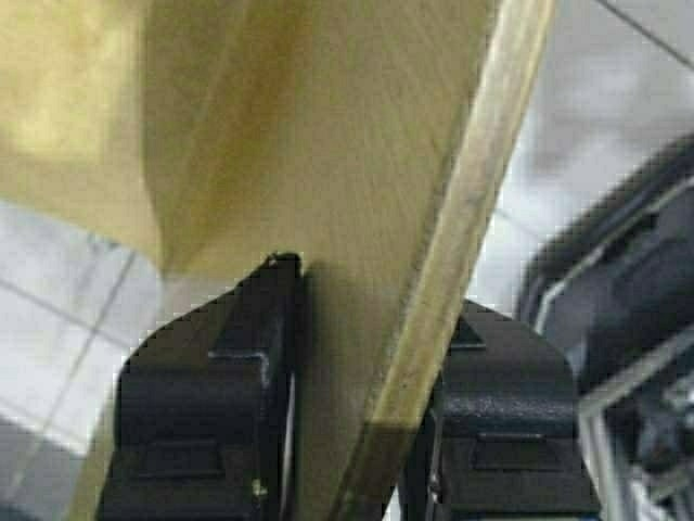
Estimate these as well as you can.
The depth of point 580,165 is 88.0 cm.
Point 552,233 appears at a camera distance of 93.7 cm.
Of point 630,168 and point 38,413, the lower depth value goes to point 630,168.
